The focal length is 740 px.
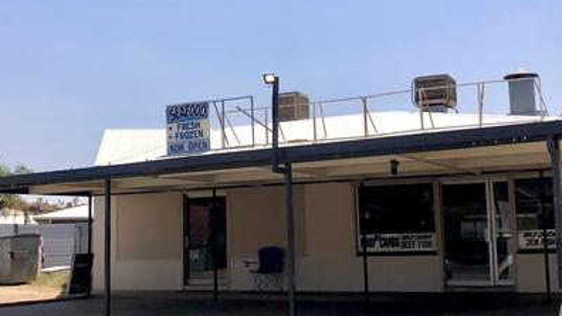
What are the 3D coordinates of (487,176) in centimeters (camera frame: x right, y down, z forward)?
(437, 39, 1596)

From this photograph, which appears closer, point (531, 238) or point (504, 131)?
point (504, 131)

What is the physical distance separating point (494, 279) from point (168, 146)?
807 cm

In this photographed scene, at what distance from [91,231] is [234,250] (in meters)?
4.35

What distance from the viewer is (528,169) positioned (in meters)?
15.3

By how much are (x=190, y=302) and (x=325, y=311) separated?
12.8ft

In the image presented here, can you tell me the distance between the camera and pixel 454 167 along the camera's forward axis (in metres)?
14.5

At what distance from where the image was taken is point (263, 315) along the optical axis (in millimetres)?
14249

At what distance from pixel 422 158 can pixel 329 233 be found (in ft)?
17.3

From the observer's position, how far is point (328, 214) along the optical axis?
17515mm

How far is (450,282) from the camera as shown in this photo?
16.4 metres

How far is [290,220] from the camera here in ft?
38.2

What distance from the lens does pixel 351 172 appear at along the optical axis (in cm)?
1558

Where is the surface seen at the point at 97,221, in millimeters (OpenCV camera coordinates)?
(-5111, 1776, 20518)

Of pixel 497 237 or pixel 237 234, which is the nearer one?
pixel 497 237

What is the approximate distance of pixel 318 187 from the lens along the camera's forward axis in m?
17.6

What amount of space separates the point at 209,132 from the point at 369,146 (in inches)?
309

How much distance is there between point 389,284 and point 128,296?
6.69 meters

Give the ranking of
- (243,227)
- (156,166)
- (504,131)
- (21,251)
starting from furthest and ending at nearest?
(21,251), (243,227), (156,166), (504,131)

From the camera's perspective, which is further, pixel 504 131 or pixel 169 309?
pixel 169 309

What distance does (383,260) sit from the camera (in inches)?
667

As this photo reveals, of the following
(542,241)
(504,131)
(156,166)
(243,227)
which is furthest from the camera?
(243,227)

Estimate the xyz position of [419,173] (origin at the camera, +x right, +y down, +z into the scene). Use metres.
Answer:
(2.96, 0.34, 16.10)
